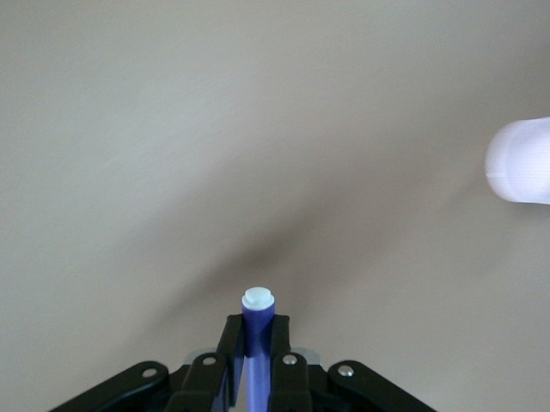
Operator: From the camera, how far is the spot at pixel (58, 347)?
Robot: 10.2 in
Operator: From the camera, how far is the dark purple pen @ (255, 330)?
Robot: 5.9 in
Operator: From the camera, how far is the spot at pixel (64, 261)?
Robot: 10.0 in
Operator: From the camera, how far is the spot at pixel (413, 346)?
Robot: 12.8 in
Operator: From the camera, how far is the spot at pixel (106, 263)?
Robot: 10.2 in
